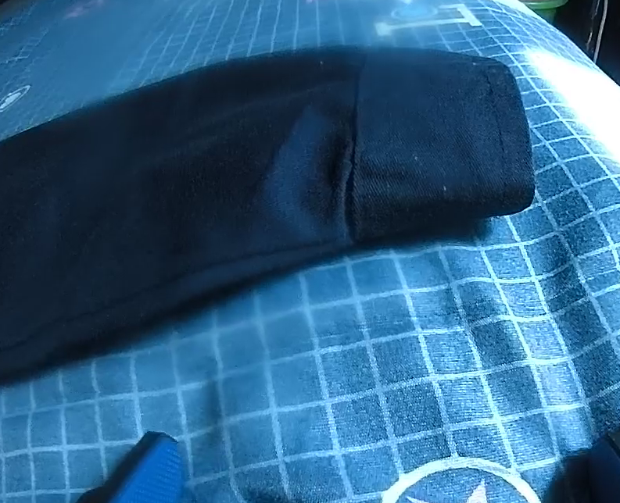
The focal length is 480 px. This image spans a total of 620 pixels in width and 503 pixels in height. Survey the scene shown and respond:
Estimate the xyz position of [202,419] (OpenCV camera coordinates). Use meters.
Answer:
(-0.027, 0.040, 0.111)

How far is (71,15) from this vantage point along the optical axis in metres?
0.51

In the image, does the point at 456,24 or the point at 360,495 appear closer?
the point at 360,495

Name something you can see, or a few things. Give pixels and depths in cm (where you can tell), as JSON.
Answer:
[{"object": "dark navy garment", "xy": [118, 203]}, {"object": "bed cover", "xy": [470, 328], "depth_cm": 11.0}]

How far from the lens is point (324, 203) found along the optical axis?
133 millimetres

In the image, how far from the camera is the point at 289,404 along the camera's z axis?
0.11 meters

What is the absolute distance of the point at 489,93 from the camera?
5.46 inches

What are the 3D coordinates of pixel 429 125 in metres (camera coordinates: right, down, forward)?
(0.034, -0.038, 0.136)

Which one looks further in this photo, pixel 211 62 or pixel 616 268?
pixel 211 62

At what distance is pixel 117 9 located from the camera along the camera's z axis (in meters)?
0.45

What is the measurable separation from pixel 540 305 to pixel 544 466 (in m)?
0.04

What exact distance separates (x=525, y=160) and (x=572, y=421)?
7.1 cm

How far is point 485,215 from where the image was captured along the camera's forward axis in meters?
0.12

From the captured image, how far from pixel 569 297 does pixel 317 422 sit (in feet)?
0.23

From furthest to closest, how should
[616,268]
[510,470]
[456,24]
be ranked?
1. [456,24]
2. [616,268]
3. [510,470]

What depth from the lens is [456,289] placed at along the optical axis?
0.12 m

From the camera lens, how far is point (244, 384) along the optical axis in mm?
114

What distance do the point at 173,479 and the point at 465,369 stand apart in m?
0.07
